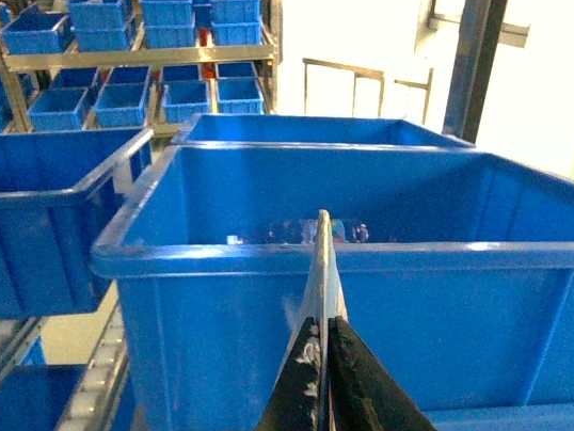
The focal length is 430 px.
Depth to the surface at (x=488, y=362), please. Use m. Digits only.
0.334
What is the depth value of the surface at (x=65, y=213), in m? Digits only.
0.500
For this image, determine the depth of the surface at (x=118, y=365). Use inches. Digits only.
18.9
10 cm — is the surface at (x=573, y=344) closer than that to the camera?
no
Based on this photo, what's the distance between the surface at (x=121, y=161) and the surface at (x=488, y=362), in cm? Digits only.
55.5
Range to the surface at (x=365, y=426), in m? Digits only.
0.070
